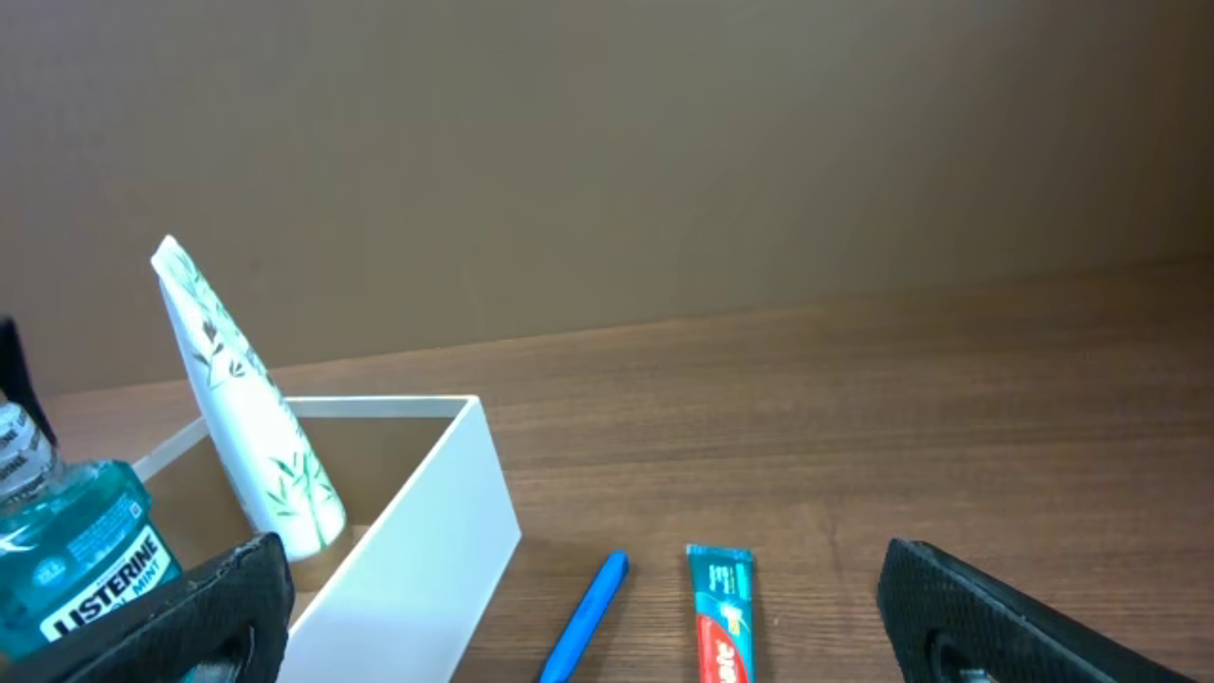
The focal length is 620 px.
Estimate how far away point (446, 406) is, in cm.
33.7
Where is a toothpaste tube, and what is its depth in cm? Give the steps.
Pixel: (723, 566)
Edge pixels: (696, 614), (751, 613)
Size in the image = sqrt((751 - 696)**2 + (614 - 613)**2) = 55 px
Actual size ~ 2.6 cm
Distance = focal length * actual size / size in the image = 620 * 2.6 / 55 = 29.3 cm
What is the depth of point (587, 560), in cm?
35.0
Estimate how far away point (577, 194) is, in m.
0.575
